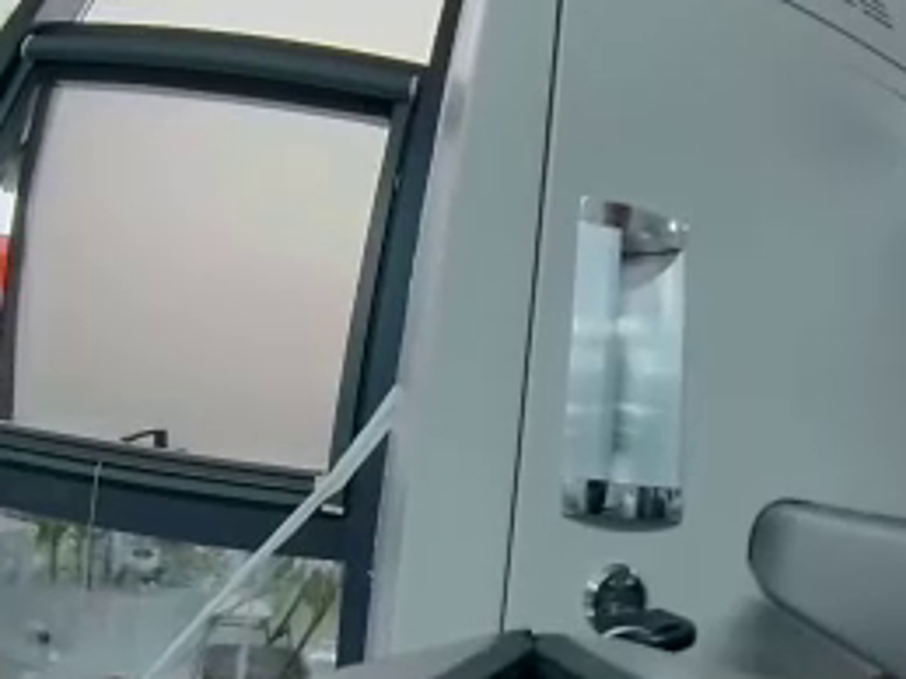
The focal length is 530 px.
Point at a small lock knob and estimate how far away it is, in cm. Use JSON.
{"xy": [624, 607], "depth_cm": 15.0}
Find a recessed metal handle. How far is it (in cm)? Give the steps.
Pixel: (624, 362)
Opposite edges: (622, 204), (622, 526)
Size in pixels = 526 − 204 = 322 px
Physical size ≈ 11.1 cm
Distance = focal length × physical size / size in pixels = 530 × 11.1 / 322 = 18.3 cm
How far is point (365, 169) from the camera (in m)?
1.011
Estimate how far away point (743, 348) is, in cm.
18.7
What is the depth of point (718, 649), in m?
0.160
